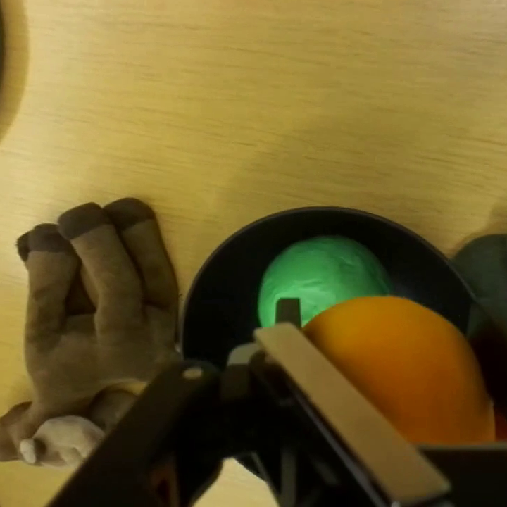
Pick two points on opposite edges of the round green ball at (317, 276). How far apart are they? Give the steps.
Actual span ≈ 6.9 cm
Edges: (258, 297), (377, 257)
Span in the image = √((377 − 258)² + (297 − 257)²) = 126 px
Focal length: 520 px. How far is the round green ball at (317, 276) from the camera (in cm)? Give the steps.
Distance = focal length × actual span ÷ span in the image = 520 × 6.9 ÷ 126 = 28.5 cm
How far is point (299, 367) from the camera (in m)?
0.106
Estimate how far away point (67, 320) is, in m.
0.347
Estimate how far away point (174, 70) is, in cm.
33.4
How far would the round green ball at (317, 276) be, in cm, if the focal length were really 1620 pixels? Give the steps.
Distance = focal length × actual span ÷ span in the image = 1620 × 6.9 ÷ 126 = 88.7 cm
